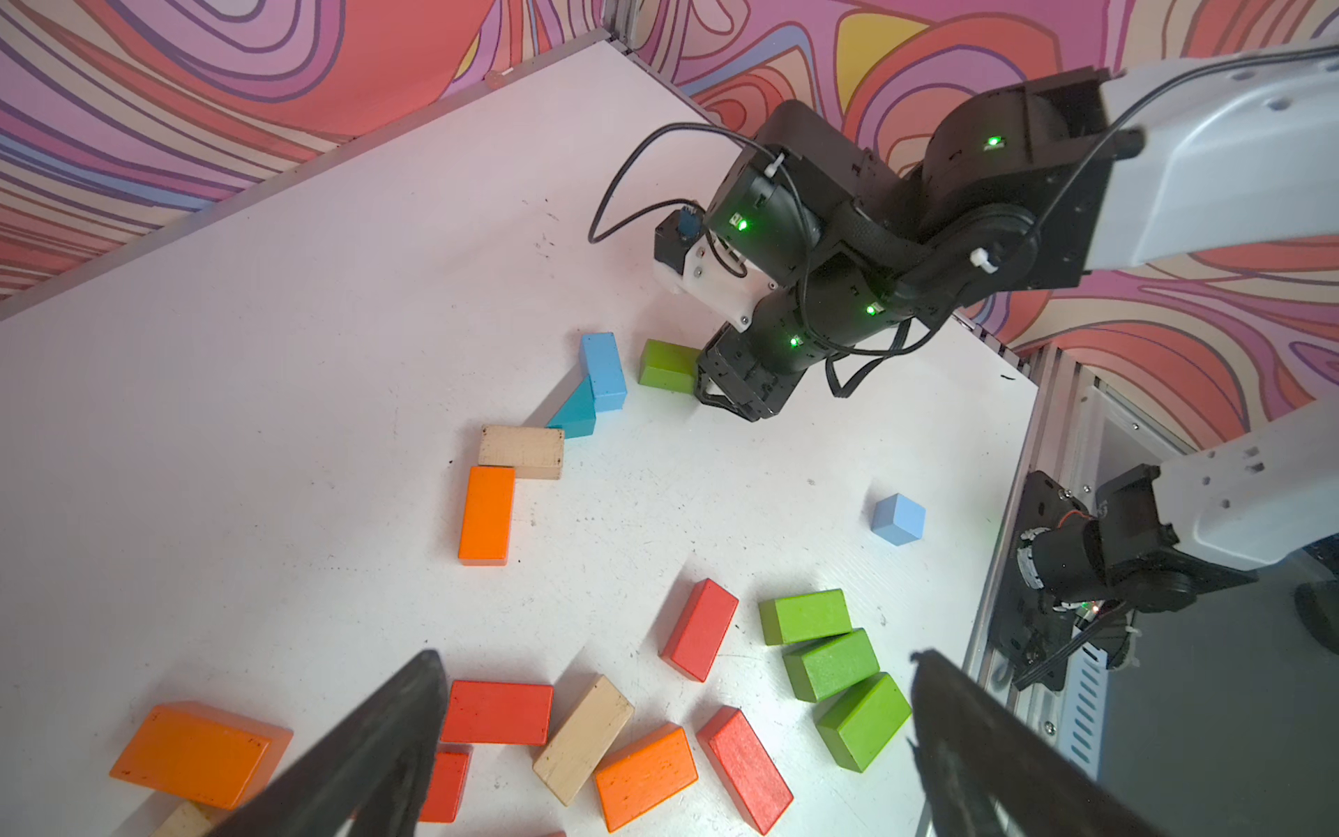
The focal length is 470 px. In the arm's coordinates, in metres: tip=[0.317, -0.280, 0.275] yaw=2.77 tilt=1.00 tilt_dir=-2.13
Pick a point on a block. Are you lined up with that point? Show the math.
Block: pixel (202, 754)
Going straight down, the gripper lands at: (567, 682)
Error right in the picture: about -0.178 m
Error up in the picture: about -0.030 m
Picture right, in the arm's axes = (cos(yaw), sin(yaw)) = (cos(2.77), sin(2.77)) = (-0.932, 0.363)
Picture up, in the arm's axes = (-sin(yaw), cos(yaw)) = (-0.363, -0.932)
Move = error right * picture right + error up * picture up = -0.178 * (-0.932, 0.363) + (-0.030) * (-0.363, -0.932) = (0.177, -0.037) m
New position = tip + move = (0.317, -0.280) + (0.177, -0.037) = (0.494, -0.317) m
Length of the move = sqrt(0.177^2 + (-0.037)^2) = 0.181 m
Lined up (within 0.02 m)? 0.181 >= 0.02, so no
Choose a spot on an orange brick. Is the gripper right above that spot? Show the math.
Orange brick: pixel (648, 771)
Going straight down, the gripper lands at: (567, 682)
Error right in the picture: about 0.051 m
Error up in the picture: about -0.045 m
Picture right, in the arm's axes = (cos(yaw), sin(yaw)) = (cos(2.77), sin(2.77)) = (-0.932, 0.363)
Picture up, in the arm's axes = (-sin(yaw), cos(yaw)) = (-0.363, -0.932)
Move = error right * picture right + error up * picture up = 0.051 * (-0.932, 0.363) + (-0.045) * (-0.363, -0.932) = (-0.031, 0.060) m
New position = tip + move = (0.317, -0.280) + (-0.031, 0.060) = (0.286, -0.220) m
Length of the move = sqrt((-0.031)^2 + 0.060^2) = 0.068 m
Lined up (within 0.02 m)? 0.068 >= 0.02, so no
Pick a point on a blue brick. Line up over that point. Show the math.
Blue brick: pixel (899, 515)
Going straight down, the gripper lands at: (567, 682)
Error right in the picture: about 0.269 m
Error up in the picture: about 0.118 m
Picture right, in the arm's axes = (cos(yaw), sin(yaw)) = (cos(2.77), sin(2.77)) = (-0.932, 0.363)
Picture up, in the arm's axes = (-sin(yaw), cos(yaw)) = (-0.363, -0.932)
Move = error right * picture right + error up * picture up = 0.269 * (-0.932, 0.363) + 0.118 * (-0.363, -0.932) = (-0.294, -0.012) m
New position = tip + move = (0.317, -0.280) + (-0.294, -0.012) = (0.023, -0.292) m
Length of the move = sqrt((-0.294)^2 + (-0.012)^2) = 0.294 m
Already lined up (within 0.02 m)? 0.294 >= 0.02, so no
